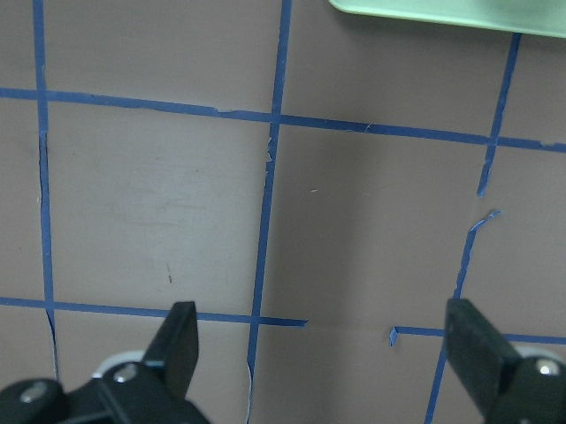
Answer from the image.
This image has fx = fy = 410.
- Who is nearer to the camera, the surface at (290, 382) or the surface at (443, 111)?
- The surface at (443, 111)
- I'm checking: the surface at (490, 51) further than 72 cm from the camera?
- No
- What's the range from the camera to the surface at (191, 84)?
- About 42 cm
- camera to the surface at (297, 181) distance pls
- About 45 cm
- The surface at (283, 59) — depth?
- About 42 cm
- The surface at (490, 51) and the surface at (17, 88): distance?
- About 49 cm
- Give the depth of the surface at (17, 88) relative to the camera.
- About 42 cm
